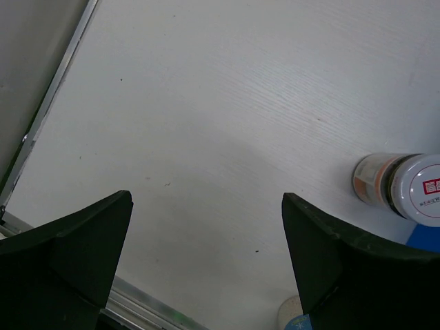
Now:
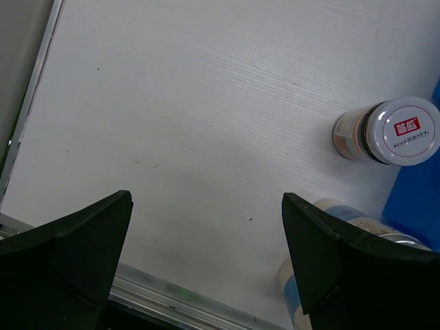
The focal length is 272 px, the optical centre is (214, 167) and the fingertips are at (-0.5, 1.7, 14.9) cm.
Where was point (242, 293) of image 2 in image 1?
[239, 326]
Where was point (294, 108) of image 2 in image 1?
[316, 143]
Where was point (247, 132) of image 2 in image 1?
[264, 163]
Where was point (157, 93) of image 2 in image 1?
[177, 111]
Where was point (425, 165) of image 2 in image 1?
out of view
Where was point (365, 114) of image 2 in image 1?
[392, 164]
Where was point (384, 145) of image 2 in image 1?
[409, 201]
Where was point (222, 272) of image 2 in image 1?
[221, 301]
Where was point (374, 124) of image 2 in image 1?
[402, 177]
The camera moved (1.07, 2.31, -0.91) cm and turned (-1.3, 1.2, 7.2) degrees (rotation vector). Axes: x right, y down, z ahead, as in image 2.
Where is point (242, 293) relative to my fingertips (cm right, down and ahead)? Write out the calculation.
In image 1: (239, 326)
Lens distortion: small
Corrected for the turn = (239, 326) rotated by (1.3, -1.2, -7.2) degrees = (252, 314)
Disparity in y = 314 - 293 = 21 px
Pixels from centre = 314 - 167 = 147 px
Depth = (focal length * move down - pixels from centre * move ahead) / disparity = (272 * 2.31 - 147 * (-0.91)) / 21 = (628.32 - (-133.77)) / 21 = 762.09 / 21 = 36.3 cm
Right of the camera = (x - centre x) * depth / focal length = (242 - 214) * 36.3 / 272 = 3.7 cm
Down from the camera = (y - centre y) * depth / focal length = (293 - 167) * 36.3 / 272 = 16.8 cm
Offset = (right, down, depth) - fingertips = (3.7, 16.8, 36.3) - (-0.5, 1.7, 14.9) = (4.2, 15.1, 21.4) cm
Between the fingers? no
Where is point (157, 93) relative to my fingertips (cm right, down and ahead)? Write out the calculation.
In image 1: (177, 111)
Lens distortion: small
Corrected for the turn = (177, 111) rotated by (1.3, -1.2, -7.2) degrees = (164, 110)
Disparity in y = 110 - 93 = 17 px
Pixels from centre = 110 - 167 = -57 px
Depth = (focal length * move down - pixels from centre * move ahead) / disparity = (272 * 2.31 - (-57) * (-0.91)) / 17 = (628.32 - 51.87) / 17 = 576.45 / 17 = 33.9 cm
Right of the camera = (x - centre x) * depth / focal length = (157 - 214) * 33.9 / 272 = -7.1 cm
Down from the camera = (y - centre y) * depth / focal length = (93 - 167) * 33.9 / 272 = -9.2 cm
Offset = (right, down, depth) - fingertips = (-7.1, -9.2, 33.9) - (-0.5, 1.7, 14.9) = (-6.6, -10.9, 19.0) cm
Between the fingers? no
